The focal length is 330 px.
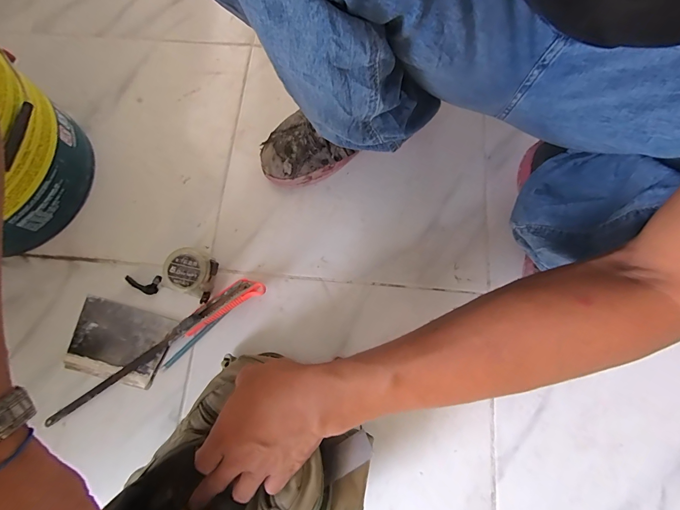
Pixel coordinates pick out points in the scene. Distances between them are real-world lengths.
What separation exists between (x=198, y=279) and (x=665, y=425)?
614 millimetres

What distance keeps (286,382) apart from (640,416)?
0.452 m

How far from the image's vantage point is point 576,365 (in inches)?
8.37

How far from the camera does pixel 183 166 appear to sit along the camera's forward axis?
0.518m

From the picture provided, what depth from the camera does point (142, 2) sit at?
58.2 centimetres

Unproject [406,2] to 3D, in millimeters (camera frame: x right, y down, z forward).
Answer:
(42, -158, 207)

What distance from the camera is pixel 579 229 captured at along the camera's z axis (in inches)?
13.26

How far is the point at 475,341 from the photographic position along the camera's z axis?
0.735ft

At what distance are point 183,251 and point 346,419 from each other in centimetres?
32.0

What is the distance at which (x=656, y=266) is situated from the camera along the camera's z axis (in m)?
0.191

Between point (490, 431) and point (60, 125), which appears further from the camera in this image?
point (60, 125)

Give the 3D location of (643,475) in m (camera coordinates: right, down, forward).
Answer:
(0.359, 0.260, 0.391)

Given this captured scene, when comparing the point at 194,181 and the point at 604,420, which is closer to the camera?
the point at 604,420

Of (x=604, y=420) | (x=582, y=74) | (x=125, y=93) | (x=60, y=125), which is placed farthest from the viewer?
(x=125, y=93)

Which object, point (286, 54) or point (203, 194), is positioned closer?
point (286, 54)

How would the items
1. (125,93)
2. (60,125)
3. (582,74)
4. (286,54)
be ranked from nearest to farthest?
(286,54) < (582,74) < (60,125) < (125,93)

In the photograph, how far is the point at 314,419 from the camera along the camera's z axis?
25.2 centimetres

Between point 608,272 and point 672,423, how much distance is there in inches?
14.13

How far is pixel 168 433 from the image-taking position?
428 mm

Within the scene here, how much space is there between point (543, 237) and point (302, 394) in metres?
0.295

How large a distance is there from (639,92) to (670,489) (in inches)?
17.63

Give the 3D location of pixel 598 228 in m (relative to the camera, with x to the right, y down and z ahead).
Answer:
(0.247, -0.026, 0.317)

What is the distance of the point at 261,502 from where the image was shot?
301 millimetres
